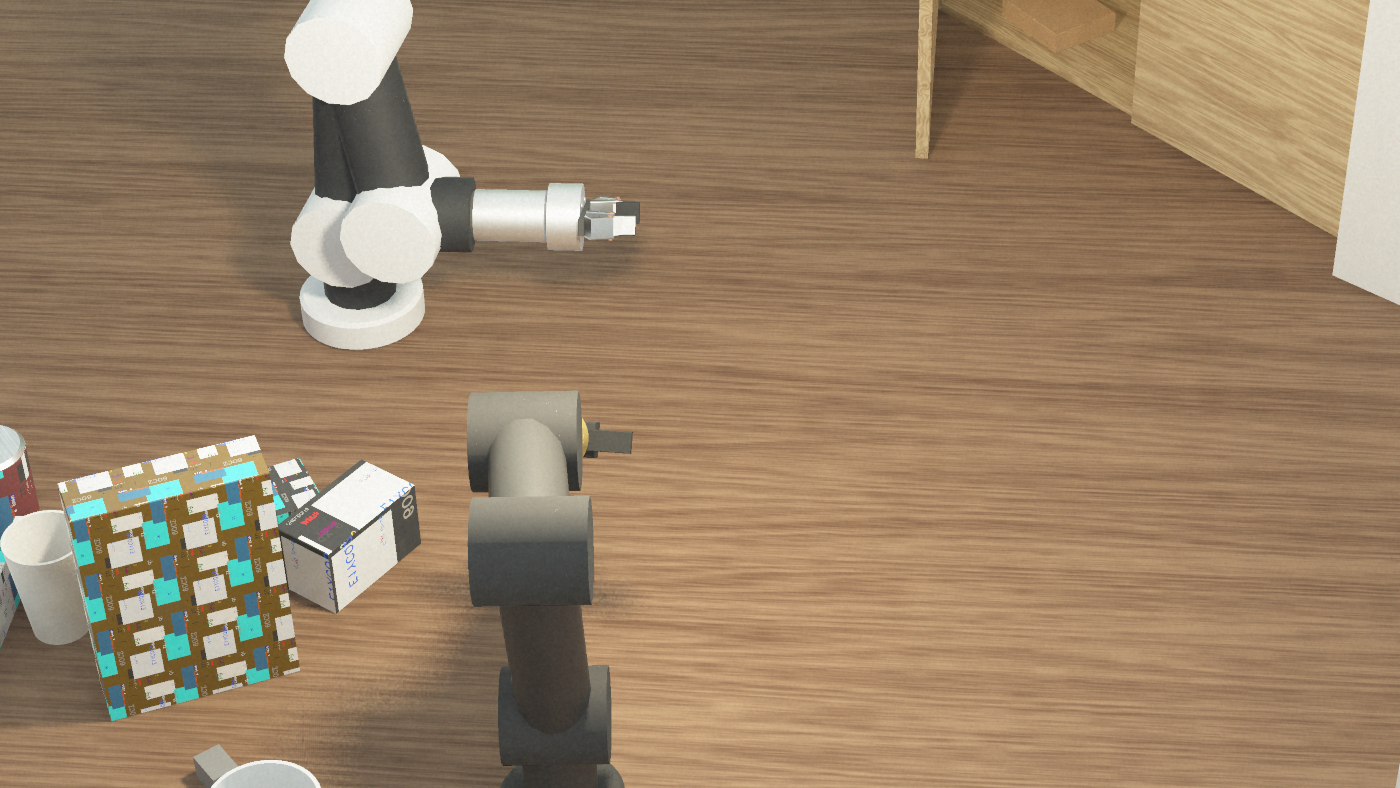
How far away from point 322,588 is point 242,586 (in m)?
0.14

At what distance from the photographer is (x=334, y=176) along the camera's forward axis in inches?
111.56

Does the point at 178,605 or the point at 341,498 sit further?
the point at 341,498

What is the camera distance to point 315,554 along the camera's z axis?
2.59m

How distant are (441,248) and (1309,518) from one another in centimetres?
88.2

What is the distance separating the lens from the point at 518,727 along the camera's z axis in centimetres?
229.8

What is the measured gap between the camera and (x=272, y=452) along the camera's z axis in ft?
9.22

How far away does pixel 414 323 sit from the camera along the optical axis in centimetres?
295.4

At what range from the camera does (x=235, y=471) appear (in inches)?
95.40

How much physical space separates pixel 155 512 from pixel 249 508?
81 millimetres

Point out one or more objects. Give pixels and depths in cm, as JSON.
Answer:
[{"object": "cup", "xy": [46, 576], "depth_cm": 253.6}, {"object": "block", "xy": [212, 765], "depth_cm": 244.3}]

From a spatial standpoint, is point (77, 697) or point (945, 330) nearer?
point (77, 697)

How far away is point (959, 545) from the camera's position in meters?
2.68

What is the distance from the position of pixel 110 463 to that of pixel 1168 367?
3.474 ft

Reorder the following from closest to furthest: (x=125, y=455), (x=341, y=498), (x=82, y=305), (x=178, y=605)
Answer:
1. (x=178, y=605)
2. (x=341, y=498)
3. (x=125, y=455)
4. (x=82, y=305)

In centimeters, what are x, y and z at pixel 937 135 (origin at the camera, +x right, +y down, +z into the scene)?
(26.8, -29.2, 322.7)

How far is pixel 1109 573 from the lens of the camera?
2.64 meters

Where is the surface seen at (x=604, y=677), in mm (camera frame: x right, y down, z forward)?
(-77, 230, 2314)
